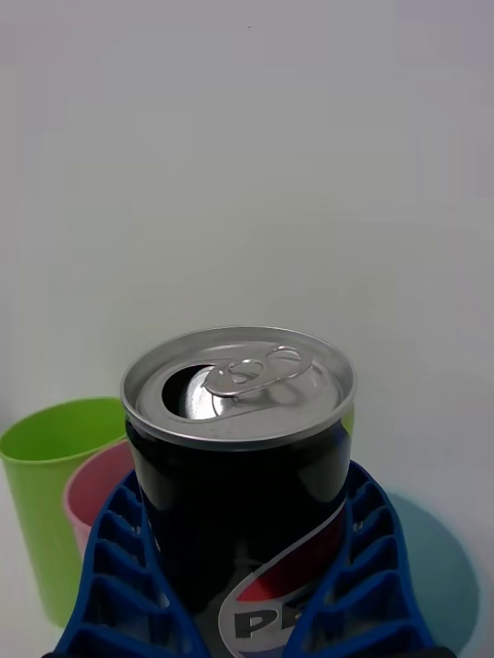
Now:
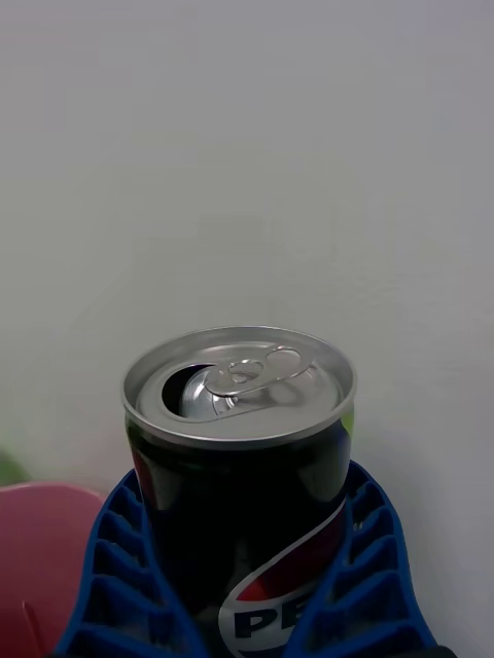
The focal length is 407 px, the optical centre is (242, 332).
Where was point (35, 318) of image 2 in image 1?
[192, 317]
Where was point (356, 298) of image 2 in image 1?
[407, 305]
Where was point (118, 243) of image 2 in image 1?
[257, 269]
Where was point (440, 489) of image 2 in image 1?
[461, 428]
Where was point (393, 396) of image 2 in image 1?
[430, 366]
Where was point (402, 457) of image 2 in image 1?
[436, 406]
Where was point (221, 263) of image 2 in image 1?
[324, 283]
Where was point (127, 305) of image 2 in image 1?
[259, 308]
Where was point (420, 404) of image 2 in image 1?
[447, 371]
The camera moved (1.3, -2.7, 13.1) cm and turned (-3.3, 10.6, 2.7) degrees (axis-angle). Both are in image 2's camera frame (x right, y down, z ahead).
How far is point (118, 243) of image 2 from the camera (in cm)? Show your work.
In image 1: (257, 269)
Lens distortion: small
With the camera's turn undone = (257, 269) rotated by (3.3, -10.6, -2.7) degrees = (177, 245)
Shift in x = 177 - 118 = 59 px
Pixels from centre = 177 - 242 = -65 px
Depth = (focal length * move right - pixels from centre * move ahead) / shift = (407 * 1.3 - (-65) * 13.1) / 59 = (529.1 - (-851.5)) / 59 = 1380.6 / 59 = 23.4 cm
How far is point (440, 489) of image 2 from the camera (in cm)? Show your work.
In image 1: (461, 428)
Lens distortion: small
With the camera's turn undone = (461, 428) rotated by (3.3, -10.6, -2.7) degrees = (373, 389)
Shift in y = 389 - 489 = -100 px
Pixels from centre = 389 - 332 = 57 px
Depth = (focal length * move down - pixels from centre * move ahead) / shift = (407 * (-2.7) - 57 * 13.1) / (-100) = (-1098.9 - 746.7) / (-100) = -1845.6 / (-100) = 18.5 cm
